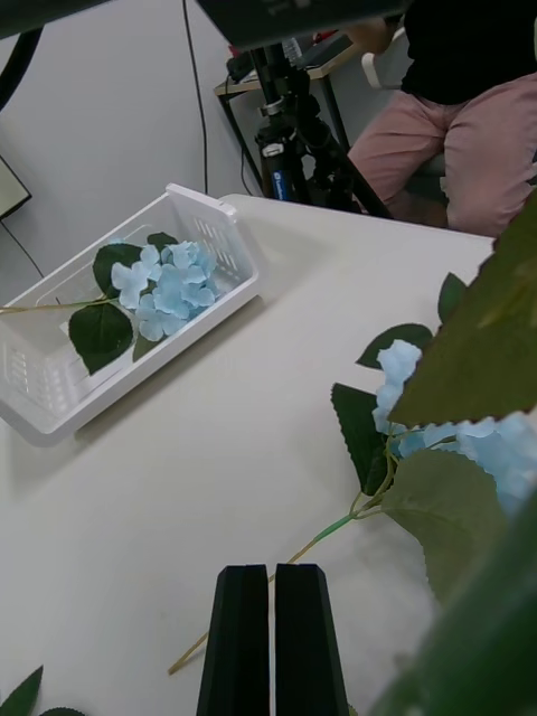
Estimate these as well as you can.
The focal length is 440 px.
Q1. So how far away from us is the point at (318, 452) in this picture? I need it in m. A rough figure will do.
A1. 0.39 metres

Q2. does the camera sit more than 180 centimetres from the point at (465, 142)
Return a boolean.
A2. false

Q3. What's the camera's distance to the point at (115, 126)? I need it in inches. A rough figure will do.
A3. 77 inches

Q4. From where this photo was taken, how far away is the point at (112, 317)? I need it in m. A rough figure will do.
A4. 0.62 metres

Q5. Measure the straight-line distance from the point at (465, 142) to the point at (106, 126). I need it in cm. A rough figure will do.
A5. 157 centimetres

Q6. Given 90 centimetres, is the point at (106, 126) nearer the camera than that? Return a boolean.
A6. false

